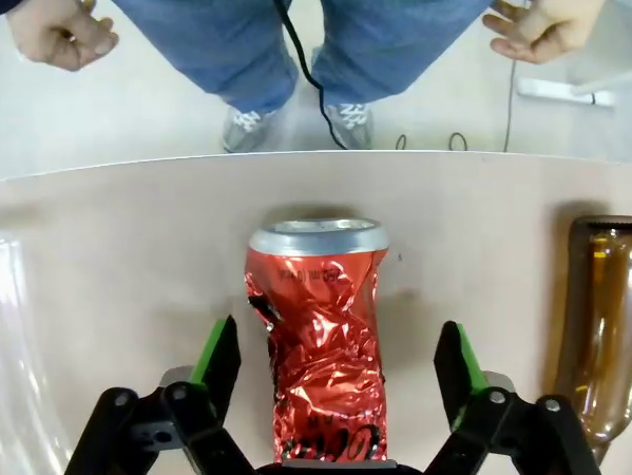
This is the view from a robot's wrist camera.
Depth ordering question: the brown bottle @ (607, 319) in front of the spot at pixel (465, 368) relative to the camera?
nope

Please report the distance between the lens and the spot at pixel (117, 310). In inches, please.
6.1 in

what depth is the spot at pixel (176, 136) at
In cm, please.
89.5 cm

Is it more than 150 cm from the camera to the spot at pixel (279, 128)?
nope

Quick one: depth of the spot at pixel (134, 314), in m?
0.157 m

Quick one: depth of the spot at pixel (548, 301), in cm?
17.3 cm

